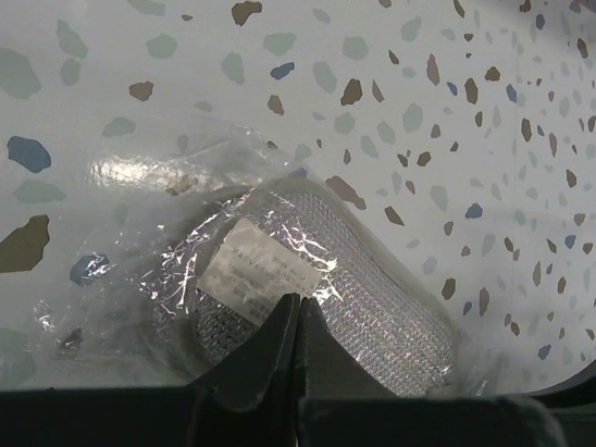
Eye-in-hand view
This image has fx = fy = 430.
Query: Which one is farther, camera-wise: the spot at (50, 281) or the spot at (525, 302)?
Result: spot at (525, 302)
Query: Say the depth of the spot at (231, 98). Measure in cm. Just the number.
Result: 21.4
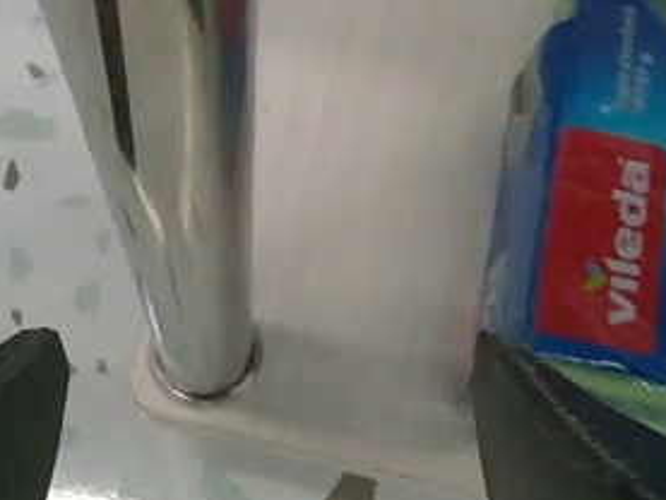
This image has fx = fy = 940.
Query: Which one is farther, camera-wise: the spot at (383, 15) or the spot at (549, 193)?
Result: spot at (383, 15)
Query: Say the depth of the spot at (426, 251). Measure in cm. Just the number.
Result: 27.3
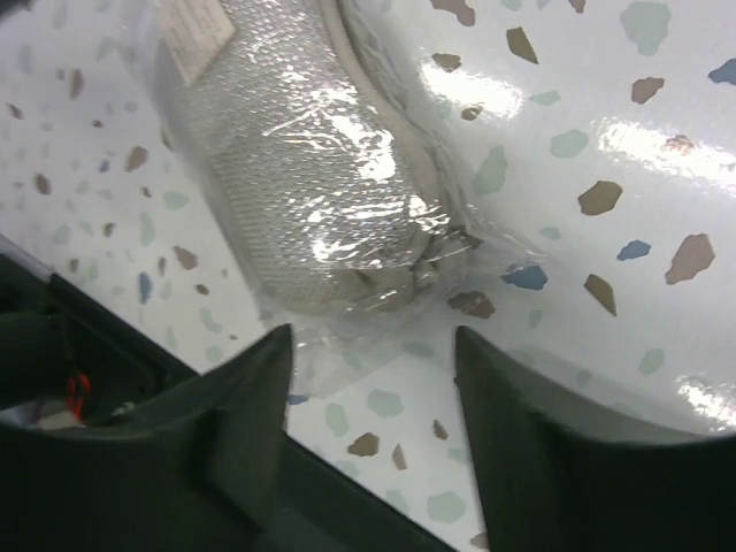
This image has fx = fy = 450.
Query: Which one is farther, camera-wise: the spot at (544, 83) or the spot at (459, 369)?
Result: spot at (544, 83)
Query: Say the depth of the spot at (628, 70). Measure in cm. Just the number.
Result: 16.8
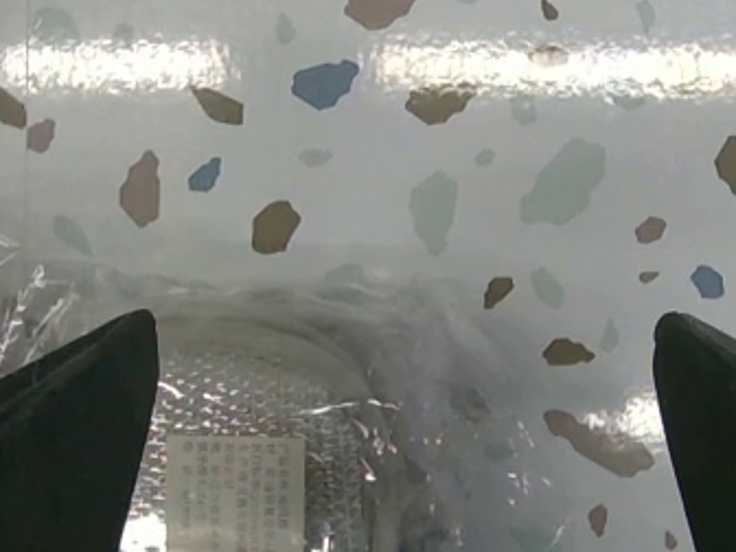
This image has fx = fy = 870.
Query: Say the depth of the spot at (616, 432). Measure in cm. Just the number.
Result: 23.2
